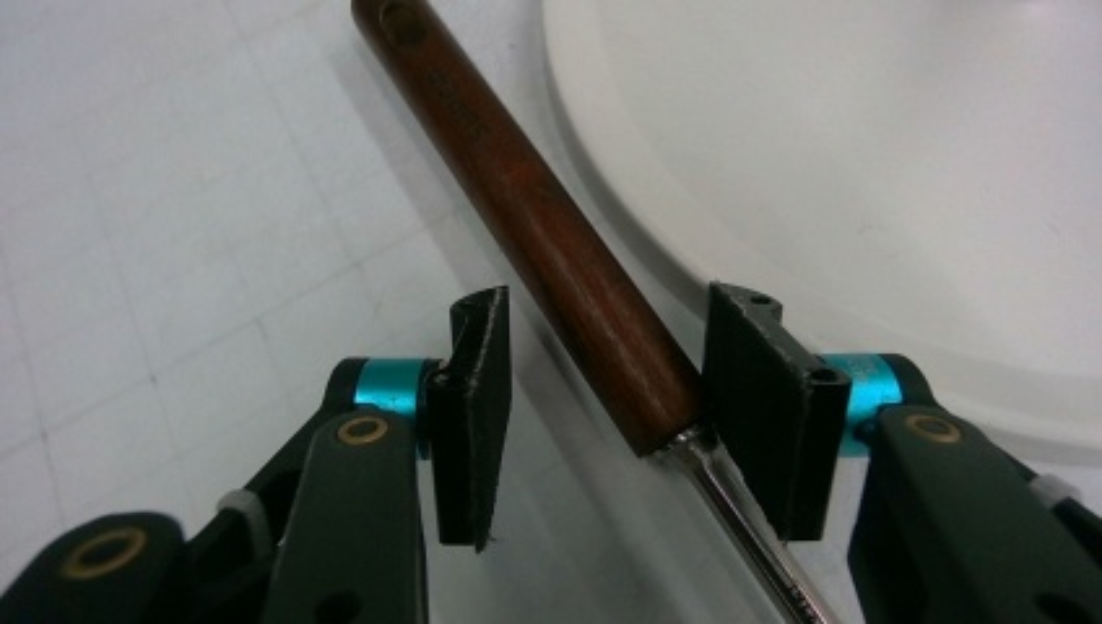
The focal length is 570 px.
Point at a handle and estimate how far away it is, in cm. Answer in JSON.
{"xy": [547, 222], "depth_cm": 10.3}
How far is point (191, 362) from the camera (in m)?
0.119
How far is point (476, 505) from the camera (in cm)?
6.9
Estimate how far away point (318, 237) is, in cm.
12.6
